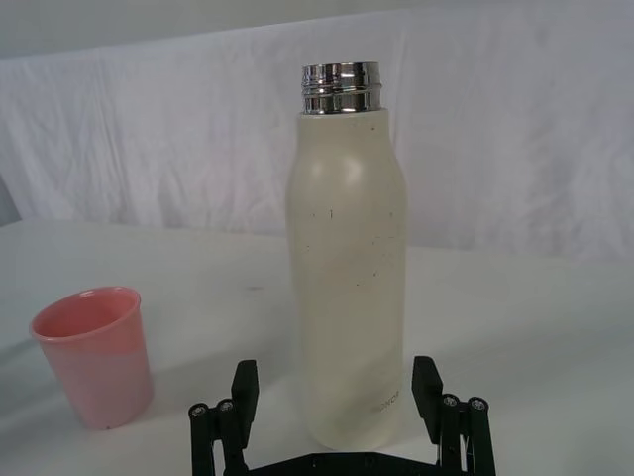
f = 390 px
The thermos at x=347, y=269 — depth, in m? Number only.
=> 0.191
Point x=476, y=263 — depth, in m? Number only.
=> 0.500
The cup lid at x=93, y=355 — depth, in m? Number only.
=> 0.247
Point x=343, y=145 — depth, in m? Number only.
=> 0.175
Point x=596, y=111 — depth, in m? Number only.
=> 0.479
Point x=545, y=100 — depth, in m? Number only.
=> 0.492
